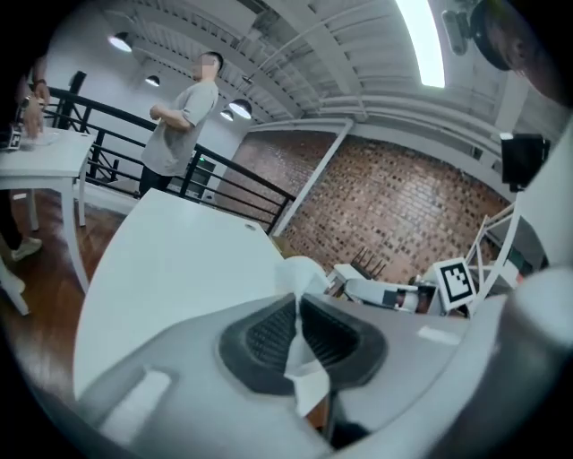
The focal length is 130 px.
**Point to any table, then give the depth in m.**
column 171, row 259, 0.25m

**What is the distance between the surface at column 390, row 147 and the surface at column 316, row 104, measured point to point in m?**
roughly 1.52m

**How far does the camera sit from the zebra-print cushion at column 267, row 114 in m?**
I can't spot any zebra-print cushion.

